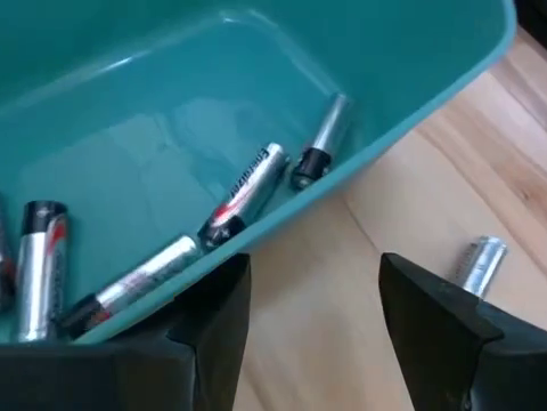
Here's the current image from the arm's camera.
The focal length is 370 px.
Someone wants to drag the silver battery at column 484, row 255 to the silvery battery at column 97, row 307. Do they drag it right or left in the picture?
left
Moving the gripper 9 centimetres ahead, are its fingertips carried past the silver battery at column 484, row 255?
yep
